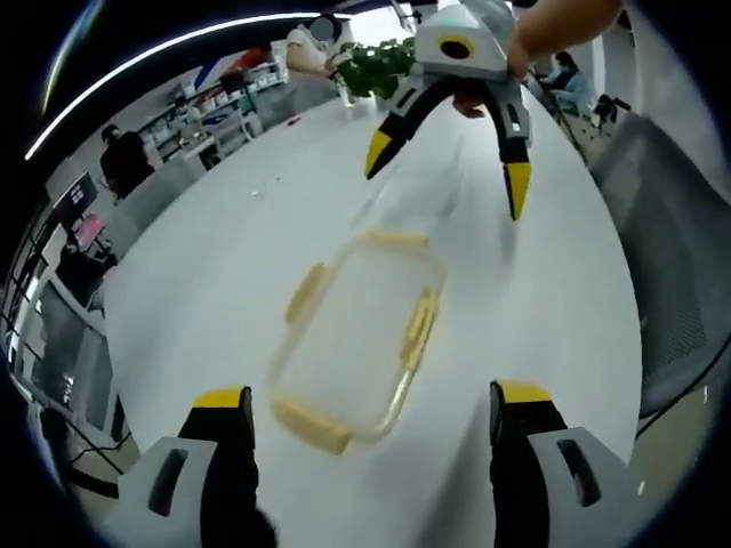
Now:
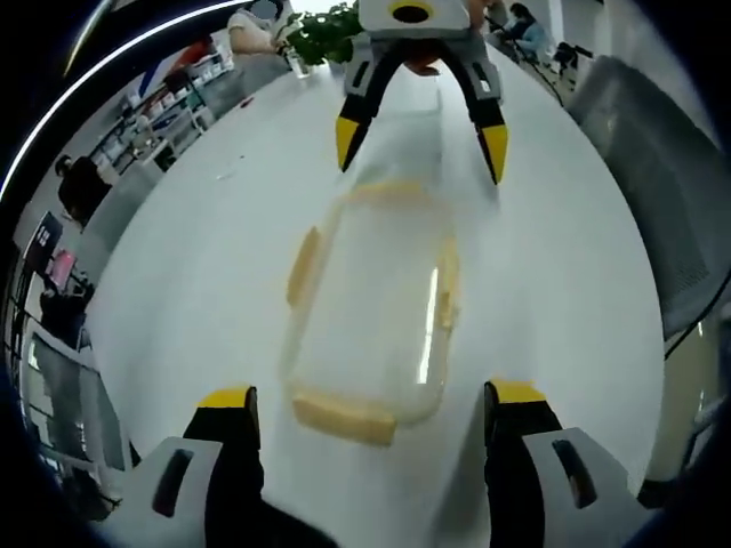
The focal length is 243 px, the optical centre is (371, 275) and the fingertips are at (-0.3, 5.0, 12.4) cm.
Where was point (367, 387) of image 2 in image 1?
[335, 402]
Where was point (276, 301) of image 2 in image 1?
[277, 318]
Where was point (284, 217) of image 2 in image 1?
[301, 246]
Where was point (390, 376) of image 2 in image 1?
[355, 397]
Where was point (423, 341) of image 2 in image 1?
[388, 375]
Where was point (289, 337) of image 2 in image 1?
[281, 350]
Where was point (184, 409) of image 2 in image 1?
[179, 404]
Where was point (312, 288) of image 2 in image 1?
[309, 313]
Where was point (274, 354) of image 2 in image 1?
[267, 362]
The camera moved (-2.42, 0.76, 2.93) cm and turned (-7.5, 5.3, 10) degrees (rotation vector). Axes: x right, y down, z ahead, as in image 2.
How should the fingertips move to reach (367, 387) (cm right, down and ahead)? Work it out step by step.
Same point in image 1: (335, 402)
Lens distortion: large, but it has little effect on this depth
Without the rotation = (335, 402) rotated by (7.5, -5.3, -10) degrees = (334, 371)
Parallax in x = 334 - 367 = -33 px
Pixels from centre = 334 - 371 = -37 px
Depth = (focal length × move right - pixels from centre × move ahead) / parallax = (243 × (-2.42) - (-37) × 2.93) / (-33) = (-588.06 - (-108.41)) / (-33) = -479.65 / (-33) = 14.5 cm
Right of the camera ≈ -0.3 cm
Down from the camera ≈ 7.2 cm
From the fingertips = (right, down, depth) - fingertips = (-0.3, 7.2, 14.5) - (-0.3, 5.0, 12.4) = (0.0, 2.2, 2.1) cm
Between the fingers? no
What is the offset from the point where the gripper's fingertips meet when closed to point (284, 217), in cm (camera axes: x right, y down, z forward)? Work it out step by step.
Same point in image 1: (301, 246)
Lens distortion: too large to triangulate
Depth ≈ 23.9 cm
Right of the camera ≈ -9.1 cm
Down from the camera ≈ -6.1 cm
From the fingertips = (right, down, depth) - fingertips = (-9.1, -6.1, 23.9) - (-0.3, 5.0, 12.4) = (-8.8, -11.1, 11.5) cm
Between the fingers? no
